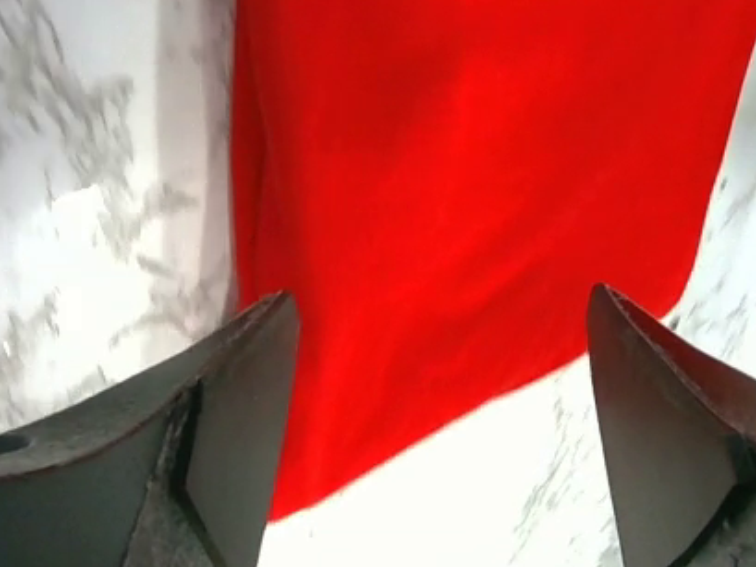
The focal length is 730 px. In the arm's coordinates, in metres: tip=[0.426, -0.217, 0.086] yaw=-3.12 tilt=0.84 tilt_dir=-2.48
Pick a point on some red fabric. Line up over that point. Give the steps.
Red fabric: at (503, 4)
Spot straight below the gripper: (286, 217)
Error right in the picture ≈ 0.077 m
Error up in the picture ≈ 0.047 m
Picture right, in the arm's axes = (cos(yaw), sin(yaw)) = (cos(-3.12), sin(-3.12)) = (-1.000, -0.022)
Picture up, in the arm's axes = (-sin(yaw), cos(yaw)) = (0.022, -1.000)
Move = error right × picture right + error up × picture up = 0.077 × (-1.000, -0.022) + 0.047 × (0.022, -1.000) = (-0.076, -0.049) m
Target = tip + move = (0.426, -0.217) + (-0.076, -0.049) = (0.350, -0.266) m
Length of the move = √((-0.076)² + (-0.049)²) = 0.090 m
Lined up to begin with (within 0.02 m)? 0.090 ≥ 0.02, so no
